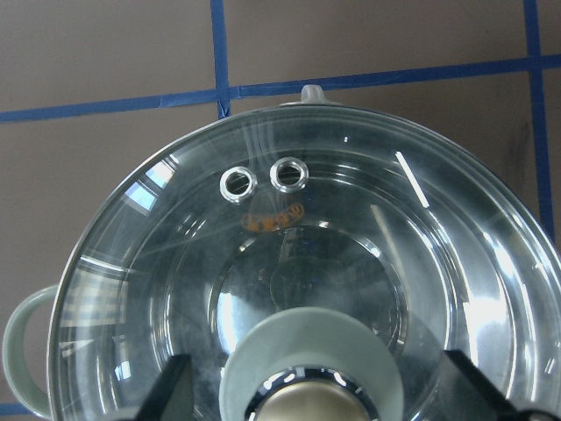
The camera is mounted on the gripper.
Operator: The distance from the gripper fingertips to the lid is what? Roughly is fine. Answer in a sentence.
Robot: The gap from the gripper tips to the lid is around 5 inches.
